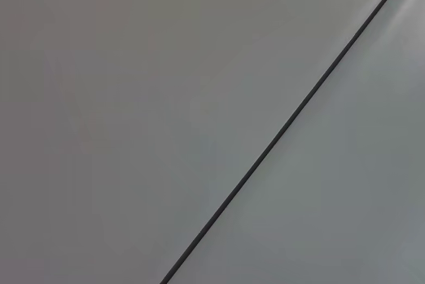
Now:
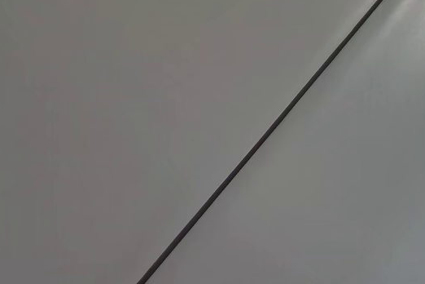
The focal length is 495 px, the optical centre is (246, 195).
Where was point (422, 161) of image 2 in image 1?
out of view
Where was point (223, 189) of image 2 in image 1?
[238, 191]
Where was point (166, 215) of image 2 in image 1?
[184, 218]
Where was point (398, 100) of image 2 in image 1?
[406, 96]
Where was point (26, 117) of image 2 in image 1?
[49, 131]
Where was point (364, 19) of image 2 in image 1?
[370, 18]
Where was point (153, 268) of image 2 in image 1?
[174, 270]
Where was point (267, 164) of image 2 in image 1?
[279, 165]
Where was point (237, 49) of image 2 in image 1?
[246, 54]
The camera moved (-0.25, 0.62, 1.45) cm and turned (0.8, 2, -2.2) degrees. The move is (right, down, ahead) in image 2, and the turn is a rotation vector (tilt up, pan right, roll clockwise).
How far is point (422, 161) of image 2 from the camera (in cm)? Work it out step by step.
Match in image 1: out of view, so can't triangulate
Depth by eye: about 42.4 cm
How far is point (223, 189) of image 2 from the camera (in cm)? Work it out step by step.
Match in image 1: (238, 191)
Lens distortion: small
With the camera's turn undone = (238, 191) rotated by (-0.8, -2, 2.2) degrees = (221, 197)
Disparity in y = 197 - 189 = 8 px, too small to triangulate
Depth by eye: about 38.0 cm
